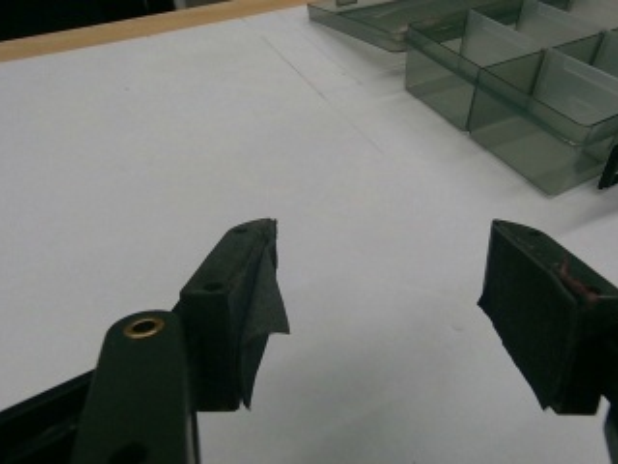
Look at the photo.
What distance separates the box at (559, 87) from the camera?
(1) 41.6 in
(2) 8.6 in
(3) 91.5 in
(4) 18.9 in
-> 2
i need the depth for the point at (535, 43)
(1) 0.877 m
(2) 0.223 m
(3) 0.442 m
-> 2
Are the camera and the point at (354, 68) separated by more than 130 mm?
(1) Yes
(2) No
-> 1
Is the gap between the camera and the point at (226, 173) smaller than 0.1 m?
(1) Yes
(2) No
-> 2
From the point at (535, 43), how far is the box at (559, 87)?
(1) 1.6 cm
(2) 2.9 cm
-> 2
